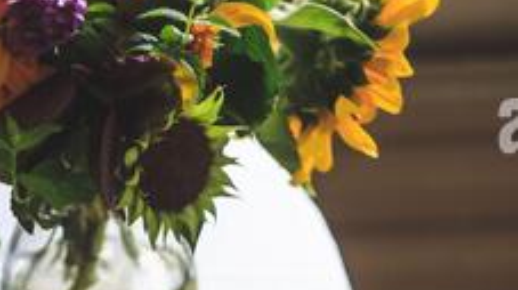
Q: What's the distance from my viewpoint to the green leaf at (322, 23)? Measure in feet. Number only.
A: 4.6
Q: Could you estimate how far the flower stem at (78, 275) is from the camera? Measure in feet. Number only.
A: 4.9
